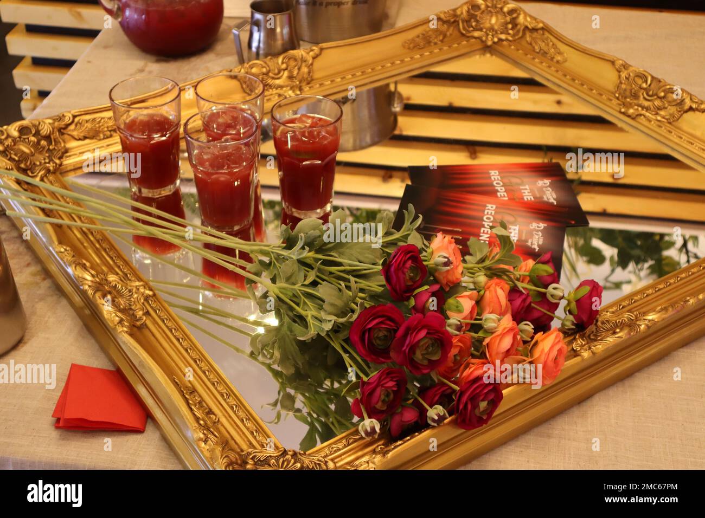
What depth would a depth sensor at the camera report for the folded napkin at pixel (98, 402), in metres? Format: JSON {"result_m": 0.977}
